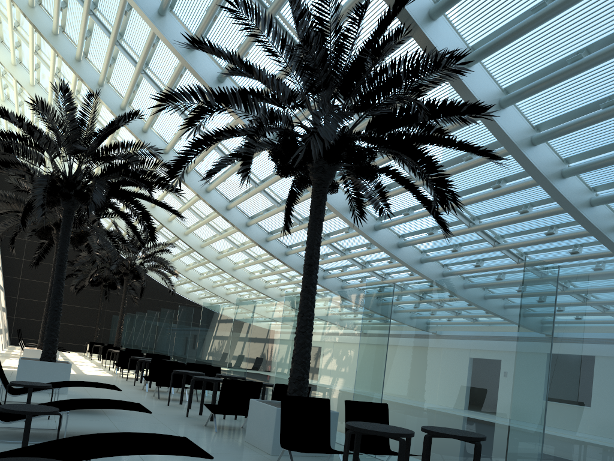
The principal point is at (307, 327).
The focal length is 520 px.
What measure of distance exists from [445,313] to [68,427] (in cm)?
544

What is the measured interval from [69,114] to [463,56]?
8.11 metres

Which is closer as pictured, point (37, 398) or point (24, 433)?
point (24, 433)

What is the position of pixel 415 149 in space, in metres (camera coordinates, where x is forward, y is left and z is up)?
(7.39, -1.53, 2.52)

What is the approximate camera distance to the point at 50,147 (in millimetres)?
10724

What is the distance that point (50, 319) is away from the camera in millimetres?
11456

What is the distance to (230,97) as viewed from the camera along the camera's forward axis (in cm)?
735

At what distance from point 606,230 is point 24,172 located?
12.4 metres

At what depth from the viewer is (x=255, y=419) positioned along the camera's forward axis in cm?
772

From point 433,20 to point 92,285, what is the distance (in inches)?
1102

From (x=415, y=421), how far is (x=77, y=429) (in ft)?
15.4

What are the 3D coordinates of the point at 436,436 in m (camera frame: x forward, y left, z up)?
(5.46, -1.35, -1.14)

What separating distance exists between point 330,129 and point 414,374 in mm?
3439

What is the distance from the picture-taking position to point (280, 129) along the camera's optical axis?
24.0ft

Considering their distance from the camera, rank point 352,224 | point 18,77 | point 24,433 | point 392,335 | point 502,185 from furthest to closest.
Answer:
point 18,77 > point 352,224 > point 502,185 > point 392,335 > point 24,433

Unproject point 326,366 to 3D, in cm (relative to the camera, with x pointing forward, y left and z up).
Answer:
(952, -35, -70)

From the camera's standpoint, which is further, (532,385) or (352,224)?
(352,224)

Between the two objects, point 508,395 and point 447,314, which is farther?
point 447,314

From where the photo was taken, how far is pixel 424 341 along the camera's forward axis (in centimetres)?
724

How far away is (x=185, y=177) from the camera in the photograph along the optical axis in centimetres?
1875

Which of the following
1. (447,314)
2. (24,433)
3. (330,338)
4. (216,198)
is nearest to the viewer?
(24,433)

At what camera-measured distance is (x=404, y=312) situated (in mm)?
7719

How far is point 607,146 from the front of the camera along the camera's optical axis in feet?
30.2
